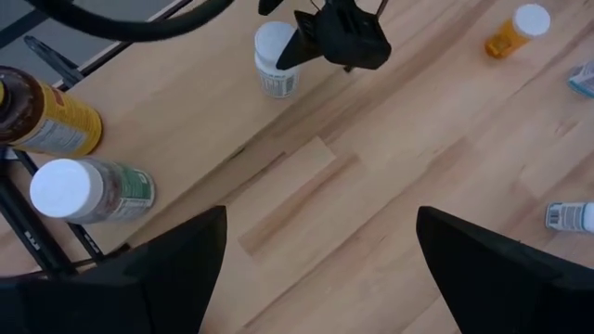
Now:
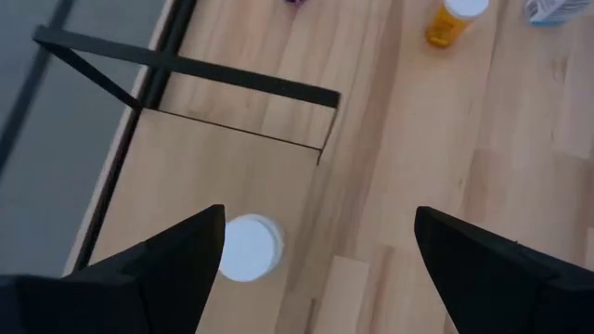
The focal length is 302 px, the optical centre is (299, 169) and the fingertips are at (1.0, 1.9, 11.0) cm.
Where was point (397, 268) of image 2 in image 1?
[352, 173]
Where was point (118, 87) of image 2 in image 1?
out of view
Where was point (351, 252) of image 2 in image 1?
[330, 140]
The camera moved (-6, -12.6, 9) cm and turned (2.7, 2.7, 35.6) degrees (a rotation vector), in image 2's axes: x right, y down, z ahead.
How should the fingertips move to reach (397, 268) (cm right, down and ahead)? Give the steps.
Match in image 1: (352, 173)
Lens distortion: small
Without the rotation = (352, 173) rotated by (-2.7, -2.7, -35.6) degrees = (335, 159)
Shift in y = 159 − 268 = -109 px
Pixels from centre = 159 − 169 = -10 px
Depth = (focal length × move down − pixels from centre × move ahead) / shift = (302 × (-12.6) − (-10) × 9) / (-109) = (-3805.2 − (-90)) / (-109) = -3715.2 / (-109) = 34.1 cm
Right of the camera = (x − centre x) × depth / focal length = (397 − 299) × 34.1 / 302 = 11.1 cm
Down from the camera = (y − centre y) × depth / focal length = (268 − 169) × 34.1 / 302 = 11.2 cm
Offset = (right, down, depth) − fingertips = (11.1, 11.2, 34.1) − (1.0, 1.9, 11.0) = (10.1, 9.3, 23.1) cm
Between the fingers? no
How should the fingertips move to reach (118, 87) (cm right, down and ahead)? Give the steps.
Match in image 1: out of view, so can't triangulate
Depth by eye ≈ 27.8 cm
Right of the camera ≈ -16.9 cm
Down from the camera ≈ -7.7 cm
Offset = (right, down, depth) − fingertips = (-16.9, -7.7, 27.8) − (1.0, 1.9, 11.0) = (-17.9, -9.6, 16.8) cm
Between the fingers? no
